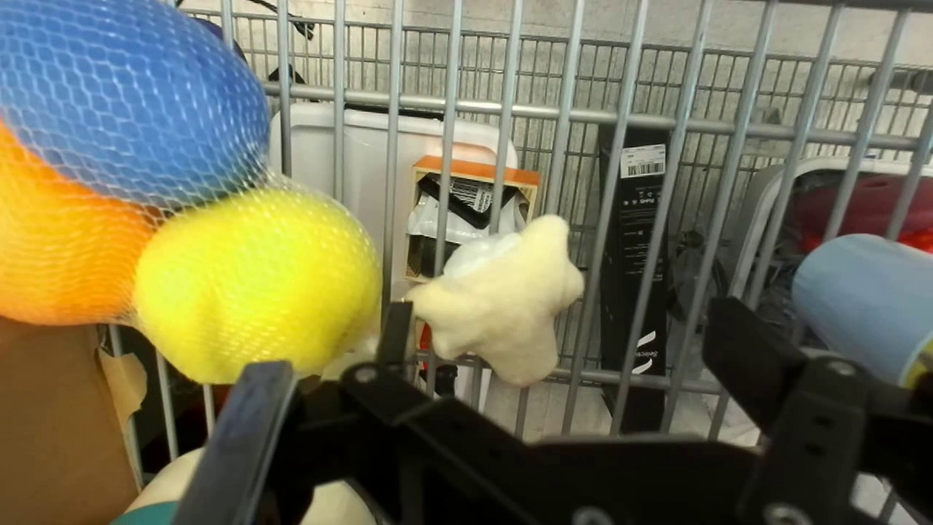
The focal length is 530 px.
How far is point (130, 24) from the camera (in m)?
0.145
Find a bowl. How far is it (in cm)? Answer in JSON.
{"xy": [165, 483], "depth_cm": 21.8}
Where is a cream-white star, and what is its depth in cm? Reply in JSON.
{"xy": [503, 300], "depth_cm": 17.8}
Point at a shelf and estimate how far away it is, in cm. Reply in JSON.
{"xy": [535, 112], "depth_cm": 19.1}
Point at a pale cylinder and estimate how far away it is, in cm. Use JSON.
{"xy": [861, 300], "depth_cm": 16.2}
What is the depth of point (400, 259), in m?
0.616
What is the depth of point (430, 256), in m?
0.593
